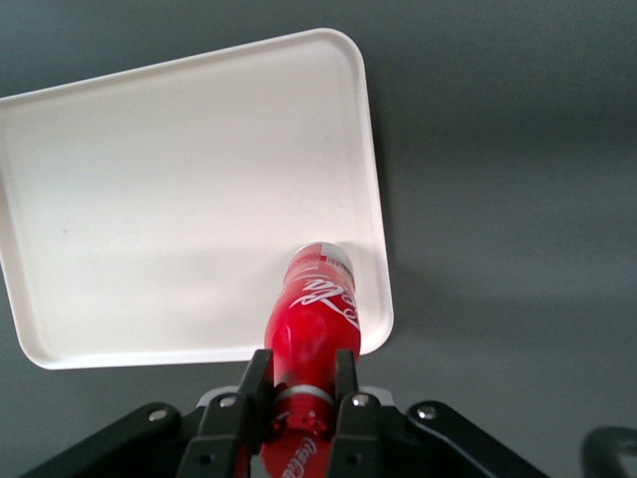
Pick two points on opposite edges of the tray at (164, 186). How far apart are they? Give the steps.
Actual size ~ 26.9 cm
Edge pixels: (170, 62), (206, 361)
Size in pixels = sqrt((206 - 170)**2 + (361 - 62)**2) = 301 px
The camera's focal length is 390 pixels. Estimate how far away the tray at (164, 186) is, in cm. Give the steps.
Distance from the camera = focal length * actual size / size in pixels = 390 * 26.9 / 301 = 34.9 cm
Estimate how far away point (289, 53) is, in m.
0.311
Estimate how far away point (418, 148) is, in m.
0.305
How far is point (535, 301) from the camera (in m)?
0.305
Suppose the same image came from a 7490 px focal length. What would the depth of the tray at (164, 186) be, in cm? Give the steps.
Distance from the camera = focal length * actual size / size in pixels = 7490 * 26.9 / 301 = 669.4 cm
